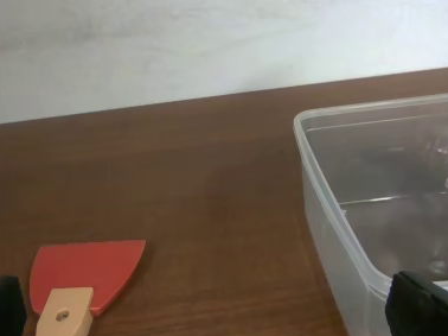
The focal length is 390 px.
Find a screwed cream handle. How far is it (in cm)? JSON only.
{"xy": [63, 324], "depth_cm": 26.8}
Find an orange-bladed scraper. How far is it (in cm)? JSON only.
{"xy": [82, 271], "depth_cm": 31.5}
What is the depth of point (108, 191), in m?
0.435
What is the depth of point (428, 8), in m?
0.571
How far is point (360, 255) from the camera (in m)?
0.199
